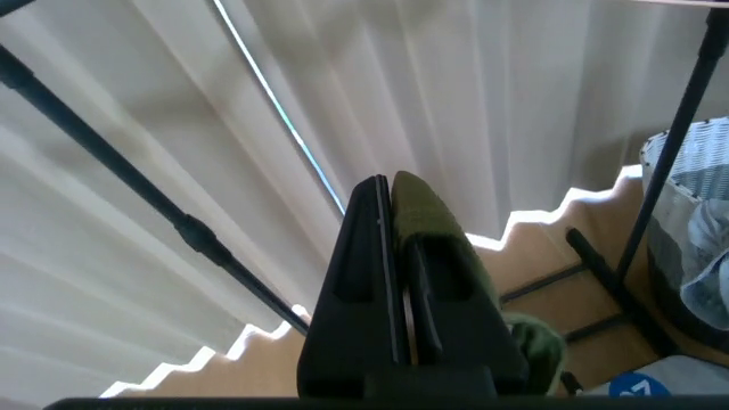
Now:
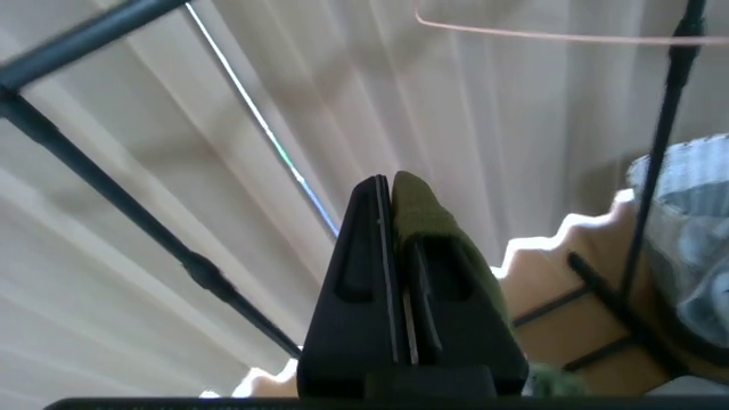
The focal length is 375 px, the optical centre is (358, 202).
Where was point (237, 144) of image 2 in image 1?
[235, 101]
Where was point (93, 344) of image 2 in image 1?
[90, 298]
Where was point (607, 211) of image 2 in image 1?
[611, 186]
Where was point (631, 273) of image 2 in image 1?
[632, 253]
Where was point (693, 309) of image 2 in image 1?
[694, 291]
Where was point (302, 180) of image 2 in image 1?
[301, 142]
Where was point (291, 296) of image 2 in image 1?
[288, 260]
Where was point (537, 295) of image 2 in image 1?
[534, 269]
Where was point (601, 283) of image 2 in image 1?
[599, 261]
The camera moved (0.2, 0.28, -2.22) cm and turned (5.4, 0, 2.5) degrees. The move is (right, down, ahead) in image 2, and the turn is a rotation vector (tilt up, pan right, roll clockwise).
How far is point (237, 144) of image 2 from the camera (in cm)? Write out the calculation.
In image 1: (235, 101)
Lens distortion: small
Without the rotation = (235, 101) rotated by (-5.4, 0, -2.5) degrees = (234, 143)
Disparity in x = 234 - 237 = -3 px, too small to triangulate
Estimated depth ≈ 70.6 cm
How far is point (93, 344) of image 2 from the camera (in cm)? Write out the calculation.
In image 1: (90, 298)
Lens distortion: small
Without the rotation = (90, 298) rotated by (-5.4, 0, -2.5) degrees = (87, 349)
Disparity in x = 87 - 93 = -6 px, too small to triangulate
Estimated depth ≈ 93.8 cm
